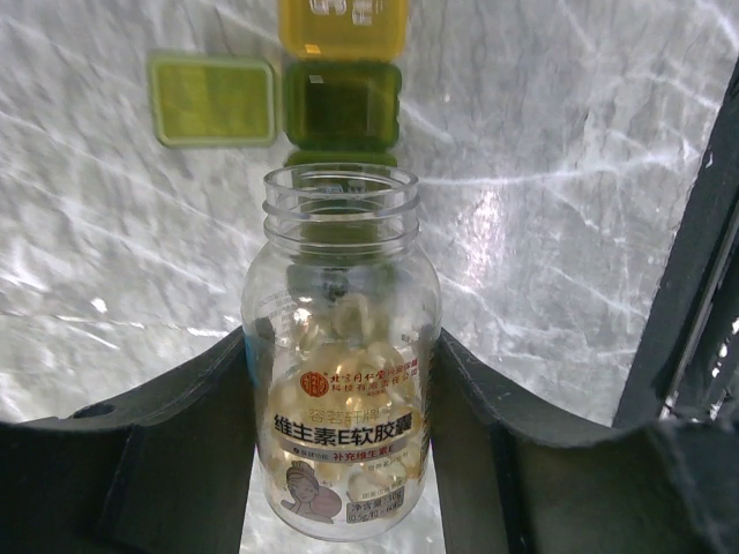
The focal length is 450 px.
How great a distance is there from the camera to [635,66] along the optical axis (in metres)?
0.170

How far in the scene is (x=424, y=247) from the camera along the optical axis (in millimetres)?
197

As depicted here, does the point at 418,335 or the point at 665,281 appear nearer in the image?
the point at 418,335

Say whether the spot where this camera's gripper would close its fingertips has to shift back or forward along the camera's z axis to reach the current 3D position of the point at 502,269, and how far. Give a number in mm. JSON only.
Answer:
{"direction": "forward", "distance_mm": 51}

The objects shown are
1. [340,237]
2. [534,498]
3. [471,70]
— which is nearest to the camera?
[534,498]

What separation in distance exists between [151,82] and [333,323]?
99mm

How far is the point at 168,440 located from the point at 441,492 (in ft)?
0.242

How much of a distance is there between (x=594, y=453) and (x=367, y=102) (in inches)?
5.65

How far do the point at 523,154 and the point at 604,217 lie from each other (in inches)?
1.80

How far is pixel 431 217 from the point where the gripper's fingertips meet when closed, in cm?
7.0

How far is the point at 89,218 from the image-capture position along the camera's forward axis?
195 mm

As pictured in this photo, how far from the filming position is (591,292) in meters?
0.204

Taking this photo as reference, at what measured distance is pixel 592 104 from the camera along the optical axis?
17.5 cm

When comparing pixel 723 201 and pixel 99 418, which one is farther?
pixel 723 201

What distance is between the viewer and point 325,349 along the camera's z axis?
0.100 m

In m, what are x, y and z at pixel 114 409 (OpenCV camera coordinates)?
(-0.043, 0.022, 0.077)

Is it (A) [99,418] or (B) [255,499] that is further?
(B) [255,499]

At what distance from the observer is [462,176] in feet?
0.610

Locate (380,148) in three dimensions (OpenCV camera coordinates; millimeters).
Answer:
(5, -48, 164)

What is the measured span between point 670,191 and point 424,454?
154 millimetres

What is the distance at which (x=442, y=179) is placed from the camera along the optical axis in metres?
0.187

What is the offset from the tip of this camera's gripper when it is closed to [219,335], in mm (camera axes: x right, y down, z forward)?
(-64, 9, 65)

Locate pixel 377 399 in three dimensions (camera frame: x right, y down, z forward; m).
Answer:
(0.002, 0.027, 0.103)

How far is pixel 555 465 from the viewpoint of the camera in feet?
0.155

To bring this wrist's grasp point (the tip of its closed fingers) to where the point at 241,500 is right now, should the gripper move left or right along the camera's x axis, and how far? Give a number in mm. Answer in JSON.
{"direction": "left", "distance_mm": 27}

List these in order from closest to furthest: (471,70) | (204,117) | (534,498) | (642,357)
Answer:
1. (534,498)
2. (204,117)
3. (471,70)
4. (642,357)

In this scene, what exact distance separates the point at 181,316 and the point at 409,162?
12.6cm
